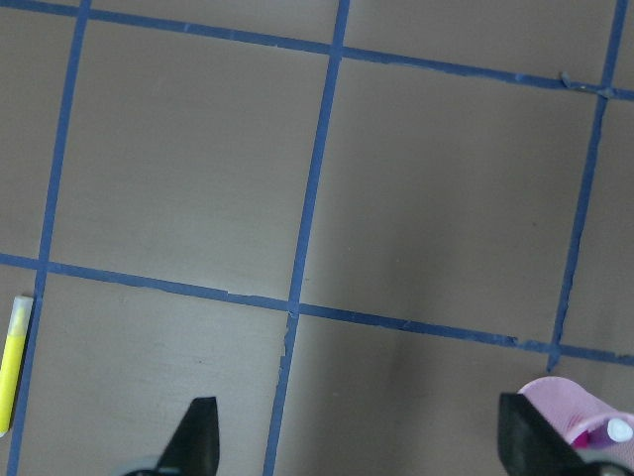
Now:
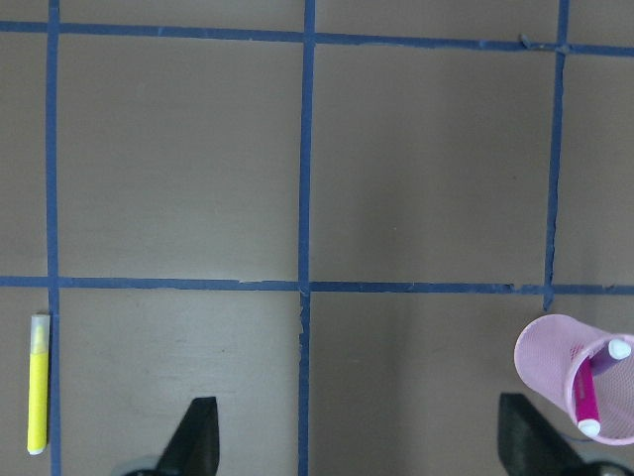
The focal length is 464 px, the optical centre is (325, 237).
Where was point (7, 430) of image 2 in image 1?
out of view
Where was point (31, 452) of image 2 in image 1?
out of view
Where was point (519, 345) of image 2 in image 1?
out of view
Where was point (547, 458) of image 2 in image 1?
on the gripper
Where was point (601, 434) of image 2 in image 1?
out of view
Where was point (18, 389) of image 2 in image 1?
out of view
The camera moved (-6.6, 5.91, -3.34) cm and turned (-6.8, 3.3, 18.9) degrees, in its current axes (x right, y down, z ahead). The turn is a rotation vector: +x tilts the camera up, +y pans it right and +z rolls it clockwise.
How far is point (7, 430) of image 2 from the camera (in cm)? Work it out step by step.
Same point in image 1: out of view, so can't triangulate
Depth by eye ~ 49.1 cm
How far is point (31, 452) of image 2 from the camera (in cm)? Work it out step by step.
Same point in image 1: out of view, so can't triangulate
Depth by eye ~ 47.4 cm
